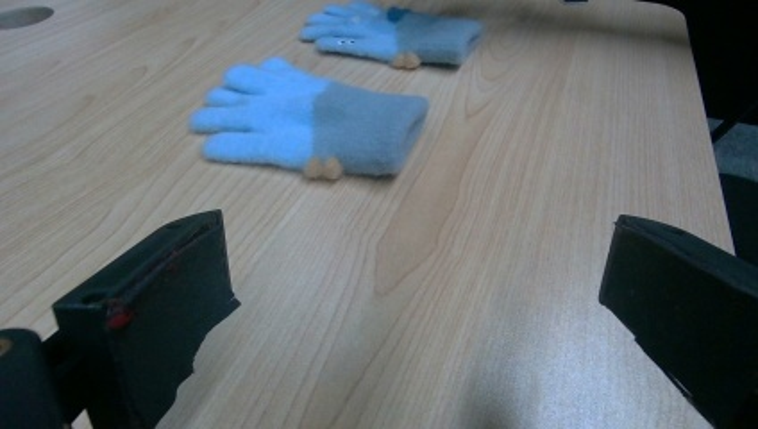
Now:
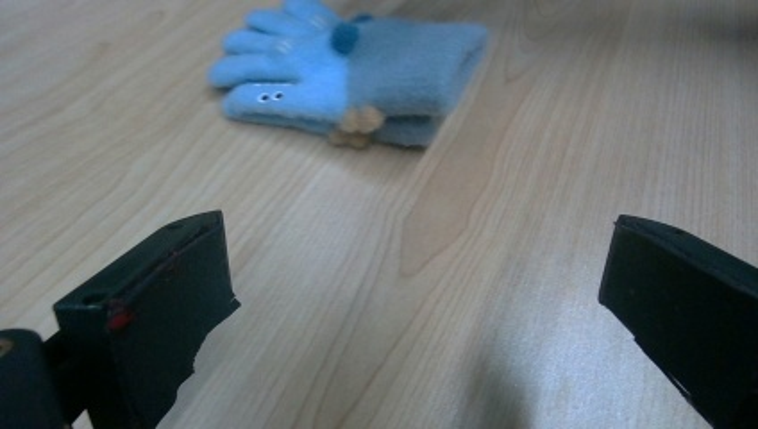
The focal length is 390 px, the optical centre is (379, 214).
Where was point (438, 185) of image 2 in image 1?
[408, 210]
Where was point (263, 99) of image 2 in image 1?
[240, 145]
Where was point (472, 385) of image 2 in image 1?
[448, 392]
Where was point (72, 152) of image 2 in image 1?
[55, 197]
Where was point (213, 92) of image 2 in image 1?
[193, 137]
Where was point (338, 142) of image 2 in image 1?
[313, 175]
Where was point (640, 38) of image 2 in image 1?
[584, 76]
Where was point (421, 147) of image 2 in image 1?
[391, 176]
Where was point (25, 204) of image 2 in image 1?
[5, 247]
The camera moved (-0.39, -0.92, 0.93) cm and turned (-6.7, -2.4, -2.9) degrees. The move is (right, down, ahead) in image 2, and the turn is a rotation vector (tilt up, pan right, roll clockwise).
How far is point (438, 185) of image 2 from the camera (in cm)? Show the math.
Same point in image 1: (408, 210)
Lens distortion: small
Corrected for the turn = (408, 210) rotated by (6.7, 2.4, 2.9) degrees = (426, 166)
Parallax in y = 166 - 185 = -19 px
Pixels from centre = 166 - 214 = -48 px
Depth = (focal length * move down - pixels from centre * move ahead) / parallax = (390 * (-0.92) - (-48) * 0.93) / (-19) = (-358.8 - (-44.64)) / (-19) = -314.16 / (-19) = 16.5 cm
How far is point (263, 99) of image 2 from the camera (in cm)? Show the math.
Same point in image 1: (240, 145)
Lens distortion: small
Corrected for the turn = (240, 145) rotated by (6.7, 2.4, 2.9) degrees = (259, 91)
Parallax in y = 91 - 99 = -8 px, too small to triangulate
Estimated depth ≈ 18.0 cm
